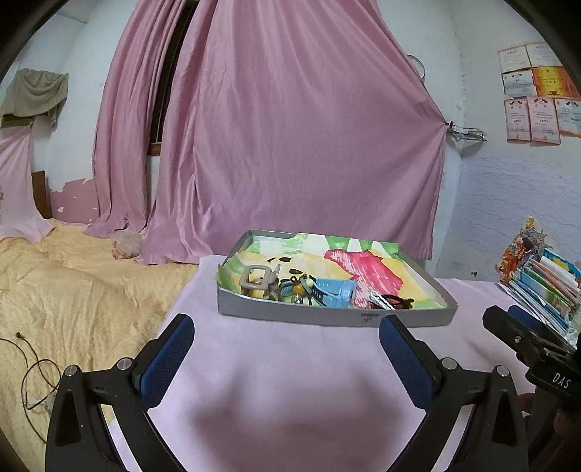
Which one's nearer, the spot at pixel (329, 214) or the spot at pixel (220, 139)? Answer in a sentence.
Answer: The spot at pixel (220, 139) is closer.
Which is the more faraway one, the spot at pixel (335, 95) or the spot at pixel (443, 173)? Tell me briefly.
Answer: The spot at pixel (443, 173), I'd say.
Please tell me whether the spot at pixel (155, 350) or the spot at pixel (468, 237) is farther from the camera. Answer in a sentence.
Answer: The spot at pixel (468, 237) lies farther out.
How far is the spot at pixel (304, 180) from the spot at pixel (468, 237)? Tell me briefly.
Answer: About 109.3 cm apart.
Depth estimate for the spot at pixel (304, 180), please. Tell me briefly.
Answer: Close to 105.3 cm.
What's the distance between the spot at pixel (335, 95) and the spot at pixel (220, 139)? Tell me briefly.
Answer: Approximately 63.0 cm.
